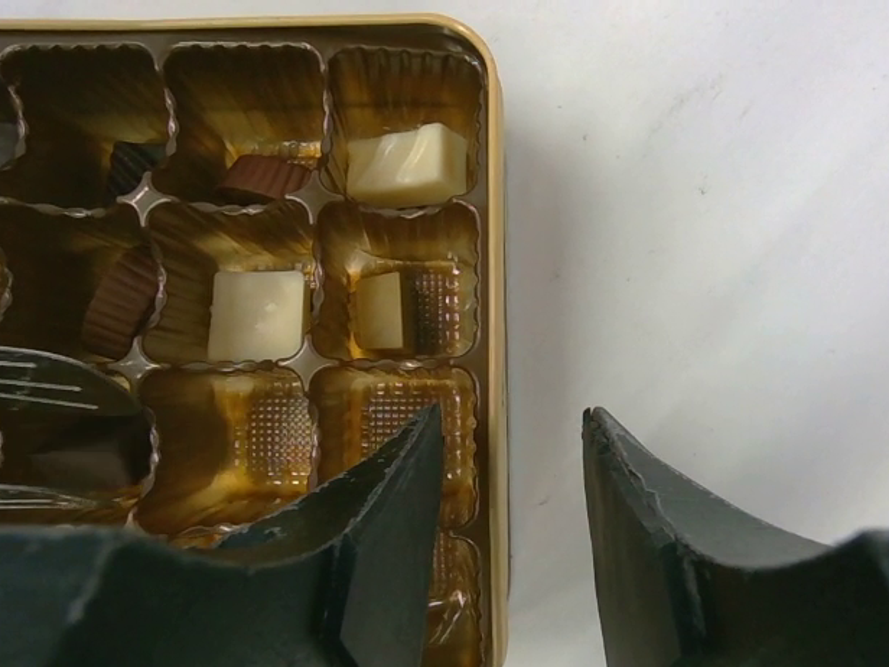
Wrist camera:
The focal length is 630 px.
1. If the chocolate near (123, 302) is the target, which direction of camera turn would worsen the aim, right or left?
right
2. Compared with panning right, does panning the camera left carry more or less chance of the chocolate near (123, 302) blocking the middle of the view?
more
